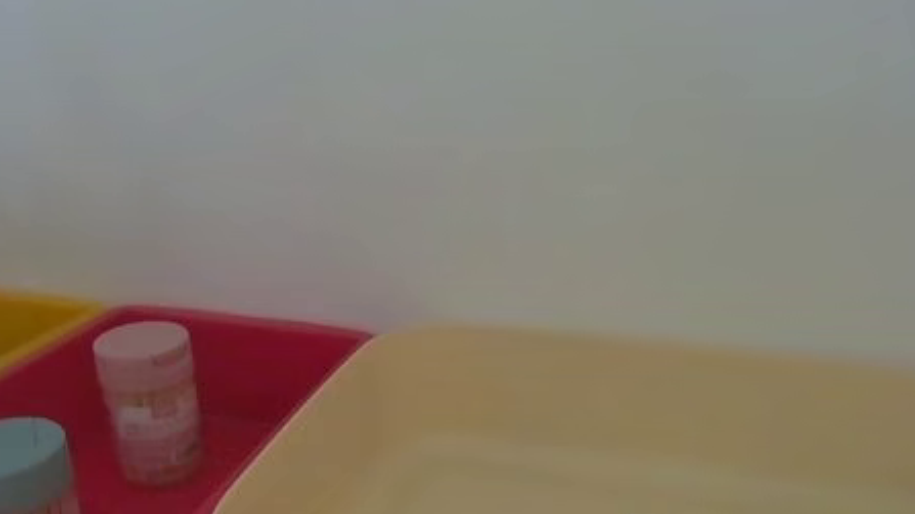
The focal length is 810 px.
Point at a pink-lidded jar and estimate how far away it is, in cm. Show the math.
Location: (142, 357)
Edges: (138, 322), (164, 484)
Apparent size = sqrt((164 - 138)**2 + (484 - 322)**2) = 164 px
Physical size ~ 9.0 cm
Depth = focal length * physical size / apparent size = 810 * 9.0 / 164 = 44.5 cm
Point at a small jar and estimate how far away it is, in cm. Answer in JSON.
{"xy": [5, 478], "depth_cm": 30.8}
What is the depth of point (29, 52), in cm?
47.7
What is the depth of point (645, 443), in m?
0.457
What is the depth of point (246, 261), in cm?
49.8
